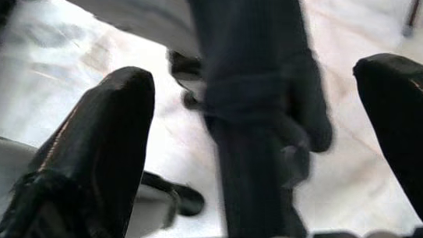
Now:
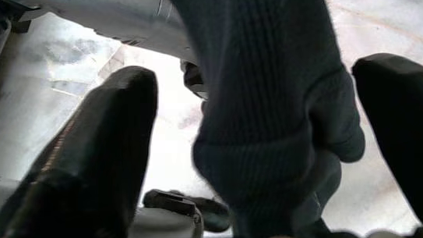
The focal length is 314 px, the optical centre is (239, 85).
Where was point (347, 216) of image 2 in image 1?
[313, 206]
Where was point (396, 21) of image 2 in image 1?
[368, 29]
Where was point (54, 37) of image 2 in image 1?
[37, 20]
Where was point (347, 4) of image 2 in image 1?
[325, 10]
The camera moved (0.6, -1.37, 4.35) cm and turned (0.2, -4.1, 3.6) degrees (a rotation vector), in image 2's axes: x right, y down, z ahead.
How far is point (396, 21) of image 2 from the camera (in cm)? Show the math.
Same point in image 1: (368, 29)
Lens distortion: small
With the camera's turn undone = (368, 29) rotated by (-0.2, 4.1, -3.6) degrees = (391, 19)
Parallax in x = 391 − 396 = -5 px, too small to triangulate
Depth ≈ 80.9 cm
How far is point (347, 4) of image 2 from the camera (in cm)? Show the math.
Same point in image 1: (325, 10)
Lens distortion: small
With the camera's turn undone = (325, 10) rotated by (-0.2, 4.1, -3.6) degrees = (345, 3)
Parallax in x = 345 − 347 = -2 px, too small to triangulate
Depth ≈ 85.5 cm
